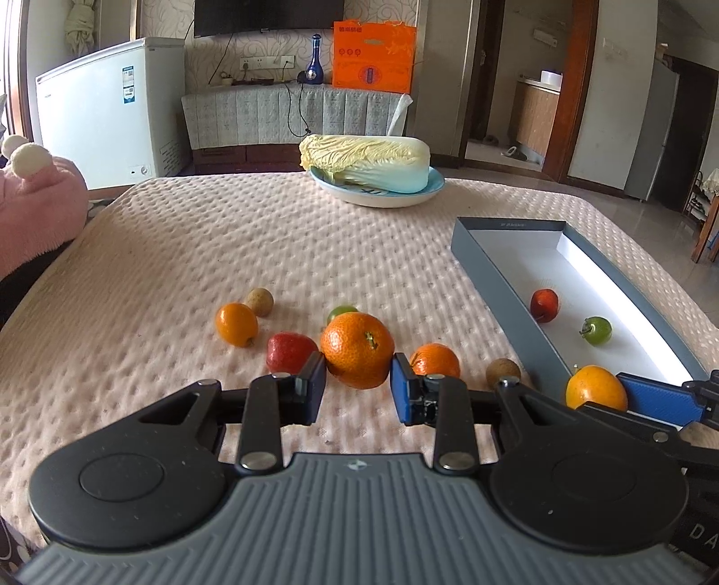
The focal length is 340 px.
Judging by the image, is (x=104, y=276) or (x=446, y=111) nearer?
(x=104, y=276)

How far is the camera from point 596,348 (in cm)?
25.5

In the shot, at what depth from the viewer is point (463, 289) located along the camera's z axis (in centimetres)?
32.0

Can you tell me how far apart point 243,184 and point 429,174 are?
29.5 centimetres

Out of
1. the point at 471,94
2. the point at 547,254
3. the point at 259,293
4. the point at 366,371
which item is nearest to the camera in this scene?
the point at 366,371

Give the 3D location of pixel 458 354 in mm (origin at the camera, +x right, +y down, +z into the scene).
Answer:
(79, 57, 254)

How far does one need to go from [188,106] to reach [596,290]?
74.65 inches

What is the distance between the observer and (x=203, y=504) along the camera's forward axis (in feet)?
0.148

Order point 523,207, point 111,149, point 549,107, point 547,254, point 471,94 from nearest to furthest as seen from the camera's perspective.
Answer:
point 547,254
point 523,207
point 111,149
point 471,94
point 549,107

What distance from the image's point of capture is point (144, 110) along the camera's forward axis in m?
1.229

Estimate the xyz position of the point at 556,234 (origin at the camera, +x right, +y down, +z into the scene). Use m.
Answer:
(0.262, -0.063, 0.389)

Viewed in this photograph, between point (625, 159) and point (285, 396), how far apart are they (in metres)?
3.432

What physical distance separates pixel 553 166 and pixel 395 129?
1.615 m

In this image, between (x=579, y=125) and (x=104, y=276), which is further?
(x=579, y=125)

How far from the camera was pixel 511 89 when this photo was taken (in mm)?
2877

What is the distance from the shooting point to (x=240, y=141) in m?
1.624

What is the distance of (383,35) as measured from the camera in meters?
1.309

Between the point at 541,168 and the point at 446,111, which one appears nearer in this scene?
the point at 446,111

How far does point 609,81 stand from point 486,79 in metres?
1.374

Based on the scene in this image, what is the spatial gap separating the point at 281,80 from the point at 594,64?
91.78 inches

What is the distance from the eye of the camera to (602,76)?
1.730 metres

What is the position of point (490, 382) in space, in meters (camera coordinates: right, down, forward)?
(0.095, 0.072, 0.221)

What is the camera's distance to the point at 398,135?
1.661 m
